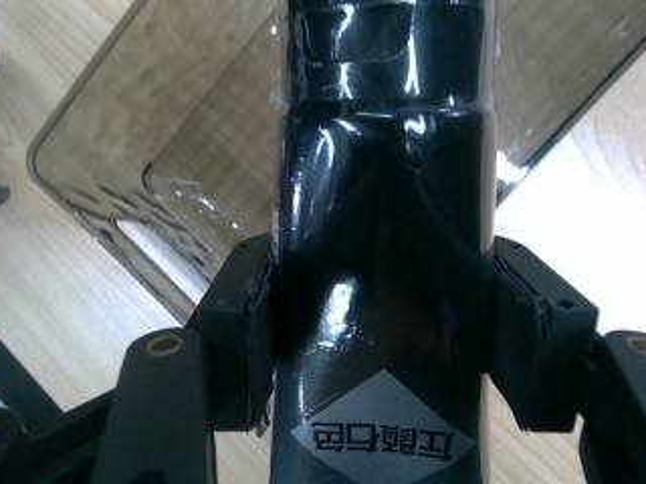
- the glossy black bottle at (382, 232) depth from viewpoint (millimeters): 69
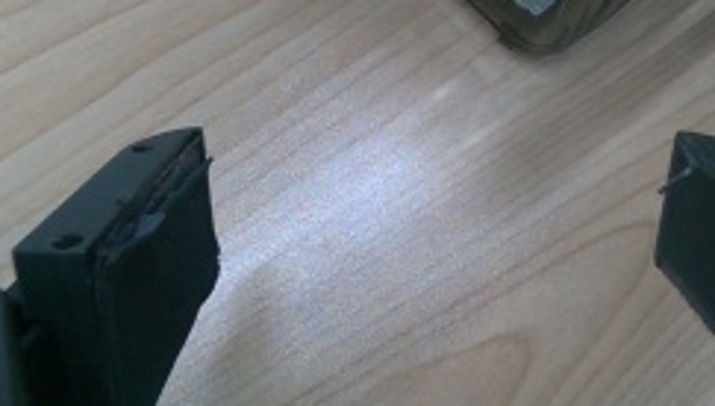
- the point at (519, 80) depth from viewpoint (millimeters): 149
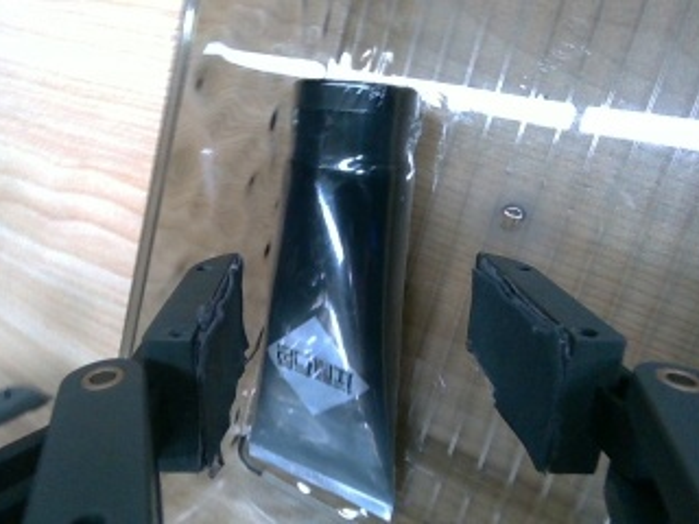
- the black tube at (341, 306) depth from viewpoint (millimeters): 147
